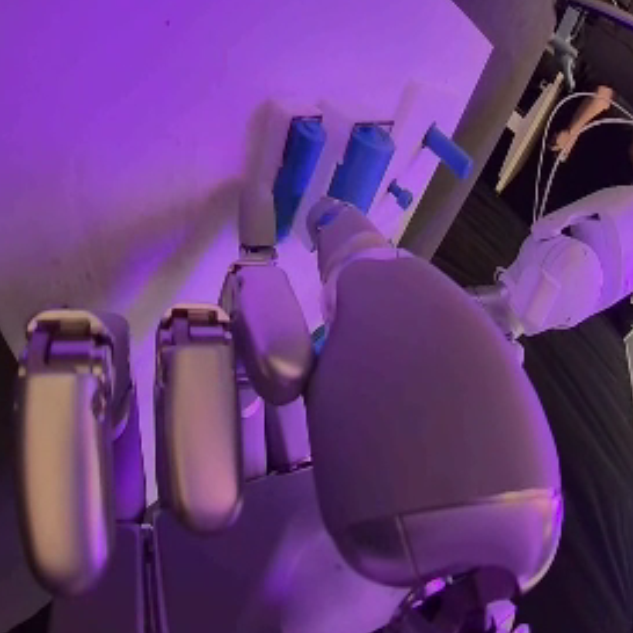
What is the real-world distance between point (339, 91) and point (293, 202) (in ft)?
0.17

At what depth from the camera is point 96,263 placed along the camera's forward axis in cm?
9.3

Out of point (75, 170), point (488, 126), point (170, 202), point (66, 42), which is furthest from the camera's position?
point (488, 126)

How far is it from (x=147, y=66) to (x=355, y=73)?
10.4 centimetres

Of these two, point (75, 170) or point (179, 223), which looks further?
point (179, 223)

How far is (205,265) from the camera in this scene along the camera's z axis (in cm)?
14.3

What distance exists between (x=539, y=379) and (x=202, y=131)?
5.740 ft

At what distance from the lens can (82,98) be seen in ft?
0.20

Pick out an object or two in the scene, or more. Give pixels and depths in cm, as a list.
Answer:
- longer blue block (362, 165): 14.2 cm

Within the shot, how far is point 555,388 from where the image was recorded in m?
1.36

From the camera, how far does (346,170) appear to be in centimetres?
14.4

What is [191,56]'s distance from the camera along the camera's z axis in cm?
7.7

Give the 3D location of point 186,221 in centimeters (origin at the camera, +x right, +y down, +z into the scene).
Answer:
(-5.2, -3.0, 11.7)

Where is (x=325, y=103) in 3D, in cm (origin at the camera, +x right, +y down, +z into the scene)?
(0.5, -8.1, 13.5)

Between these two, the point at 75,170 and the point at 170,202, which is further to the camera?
the point at 170,202

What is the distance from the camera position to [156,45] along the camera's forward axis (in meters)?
0.07

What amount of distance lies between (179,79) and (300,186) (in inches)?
2.41

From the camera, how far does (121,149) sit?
78 mm
